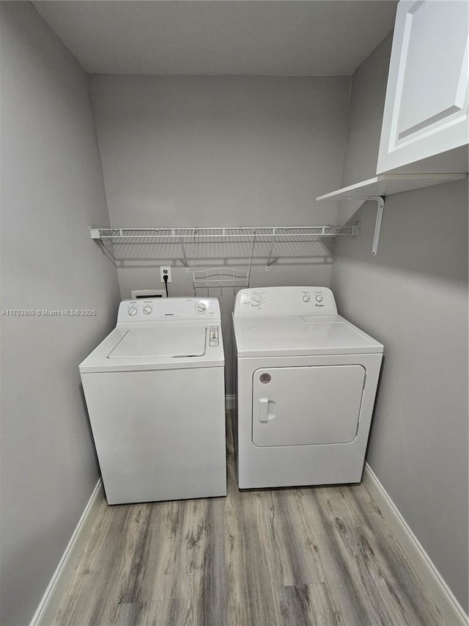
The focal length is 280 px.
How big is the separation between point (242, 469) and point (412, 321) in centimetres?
120

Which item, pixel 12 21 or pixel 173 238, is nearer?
pixel 12 21

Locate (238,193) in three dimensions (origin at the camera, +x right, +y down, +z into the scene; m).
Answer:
(0.03, -0.84, 1.93)

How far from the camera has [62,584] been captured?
121 centimetres

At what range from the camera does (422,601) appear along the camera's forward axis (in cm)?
117

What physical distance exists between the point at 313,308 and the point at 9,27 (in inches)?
77.1

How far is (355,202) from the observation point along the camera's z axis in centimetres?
176

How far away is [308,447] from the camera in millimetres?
1551

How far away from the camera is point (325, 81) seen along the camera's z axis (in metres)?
1.74

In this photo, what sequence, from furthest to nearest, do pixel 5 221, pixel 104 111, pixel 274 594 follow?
pixel 104 111
pixel 274 594
pixel 5 221

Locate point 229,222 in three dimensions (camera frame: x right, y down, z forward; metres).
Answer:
(-0.03, -0.65, 1.98)

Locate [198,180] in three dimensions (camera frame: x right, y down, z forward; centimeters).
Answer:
(-24, -90, 189)

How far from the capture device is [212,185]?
6.24 ft

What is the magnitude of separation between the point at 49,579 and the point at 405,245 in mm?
2128

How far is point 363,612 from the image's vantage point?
1141mm

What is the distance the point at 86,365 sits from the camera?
1.29 metres

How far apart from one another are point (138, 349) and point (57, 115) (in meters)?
1.19

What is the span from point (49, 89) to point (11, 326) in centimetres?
110

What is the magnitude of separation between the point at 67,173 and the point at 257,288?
50.1 inches

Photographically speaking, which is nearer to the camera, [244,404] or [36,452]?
[36,452]

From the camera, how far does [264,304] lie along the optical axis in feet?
6.24

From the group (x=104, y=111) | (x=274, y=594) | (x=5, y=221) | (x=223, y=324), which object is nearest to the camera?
(x=5, y=221)

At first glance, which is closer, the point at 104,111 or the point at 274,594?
the point at 274,594
